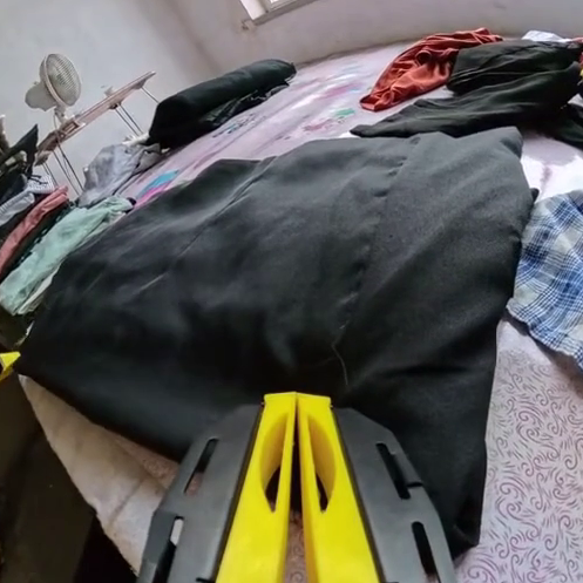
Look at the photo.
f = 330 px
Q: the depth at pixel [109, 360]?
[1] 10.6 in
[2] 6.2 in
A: [1] 10.6 in
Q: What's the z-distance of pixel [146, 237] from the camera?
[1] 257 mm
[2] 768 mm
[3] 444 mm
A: [3] 444 mm
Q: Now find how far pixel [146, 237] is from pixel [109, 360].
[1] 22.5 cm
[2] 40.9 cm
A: [1] 22.5 cm
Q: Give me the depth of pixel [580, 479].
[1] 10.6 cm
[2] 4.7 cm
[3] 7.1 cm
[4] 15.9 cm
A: [1] 10.6 cm
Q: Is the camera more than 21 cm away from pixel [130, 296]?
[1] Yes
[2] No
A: [1] Yes
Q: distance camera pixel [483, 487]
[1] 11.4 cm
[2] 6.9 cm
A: [1] 11.4 cm
